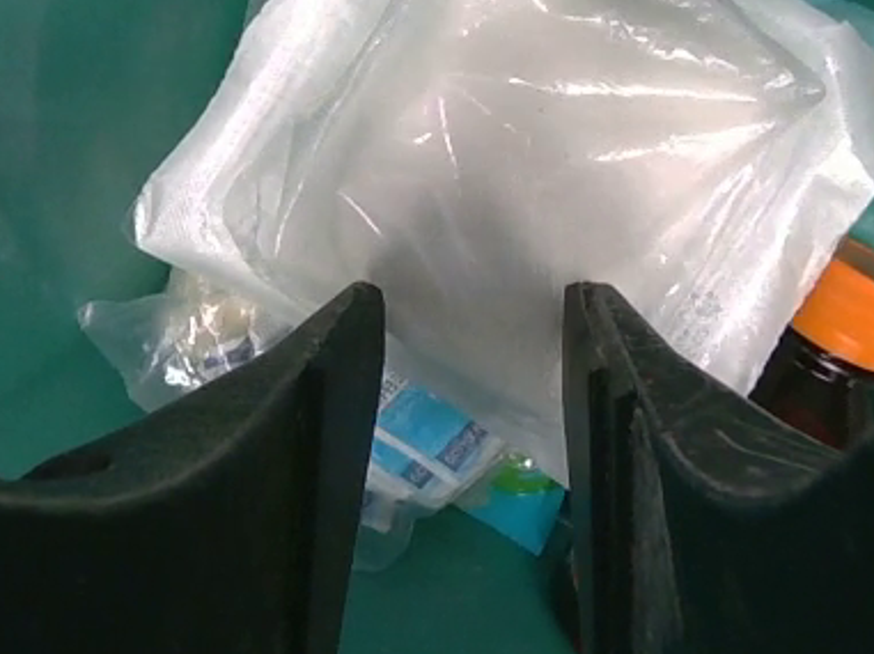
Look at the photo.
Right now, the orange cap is 2.9 inches from the gripper tips.
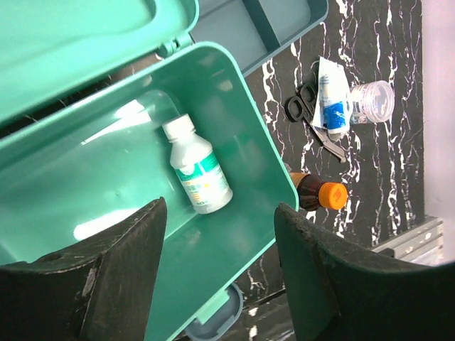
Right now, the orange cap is 7.3 inches from the gripper tips.
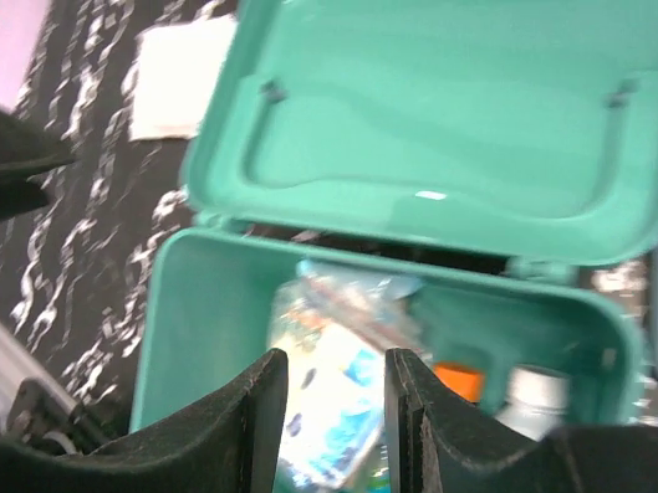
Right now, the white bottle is 5.5 inches from the gripper tips.
